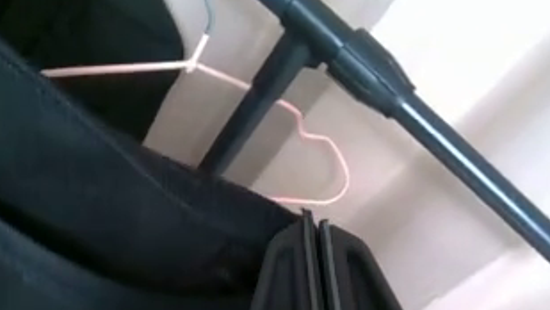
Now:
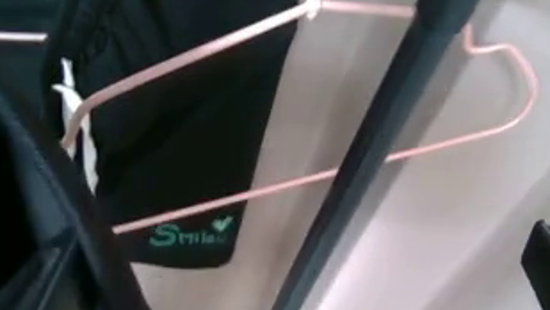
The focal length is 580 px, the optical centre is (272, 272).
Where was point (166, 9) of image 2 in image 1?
[82, 36]
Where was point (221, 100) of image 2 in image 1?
[110, 114]
